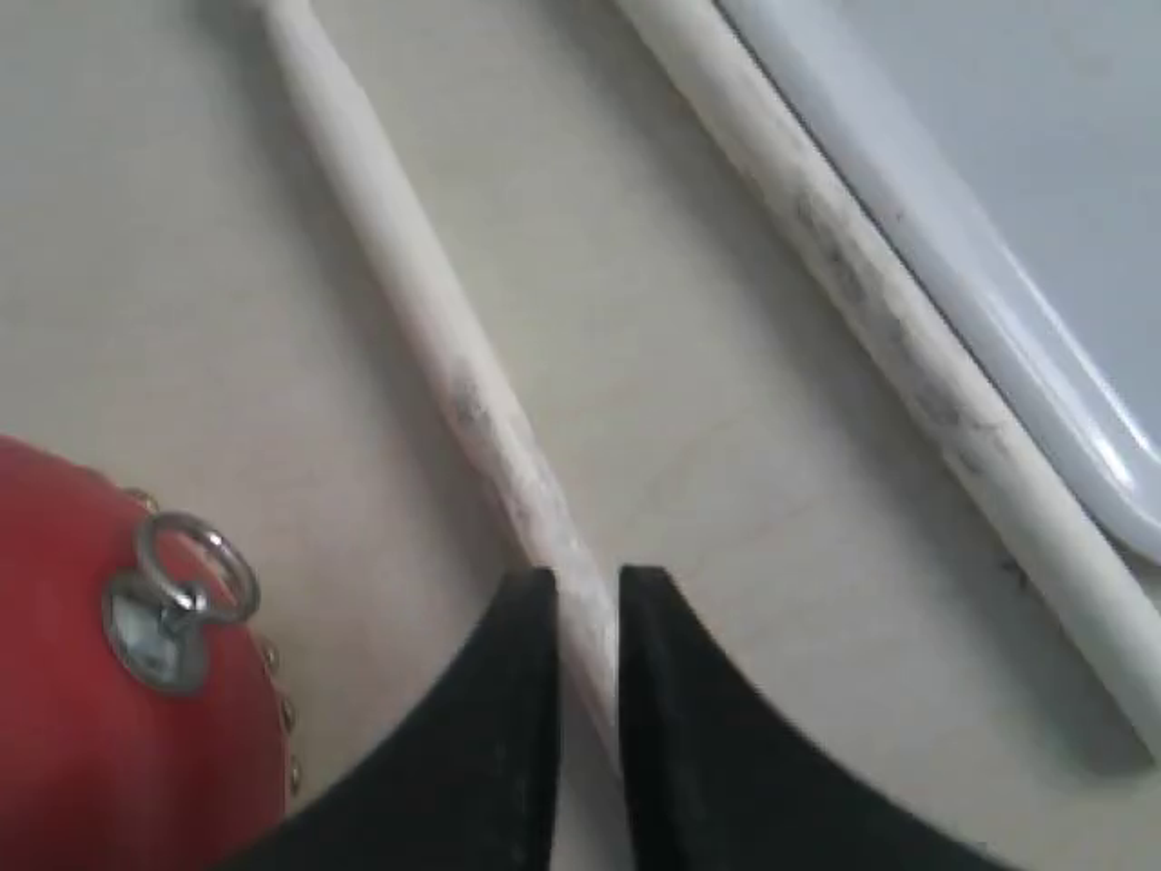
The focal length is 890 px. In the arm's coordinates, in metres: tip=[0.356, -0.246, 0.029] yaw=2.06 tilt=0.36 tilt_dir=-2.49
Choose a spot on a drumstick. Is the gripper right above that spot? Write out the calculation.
Drumstick: pixel (485, 416)
Going straight down, the gripper lands at: (600, 565)
Error right in the picture ~ -0.022 m
Error up in the picture ~ 0.027 m
Picture right, in the arm's axes = (cos(yaw), sin(yaw)) = (cos(2.06), sin(2.06)) = (-0.470, 0.883)
Picture up, in the arm's axes = (-sin(yaw), cos(yaw)) = (-0.883, -0.470)
Move = error right * picture right + error up * picture up = -0.022 * (-0.470, 0.883) + 0.027 * (-0.883, -0.470) = (-0.014, -0.032) m
Target = tip + move = (0.356, -0.246) + (-0.014, -0.032) = (0.342, -0.278) m
Distance to move = sqrt((-0.014)**2 + (-0.032)**2) = 0.035 m
Lined up (within 0.02 m)? 0.035 >= 0.02, so no
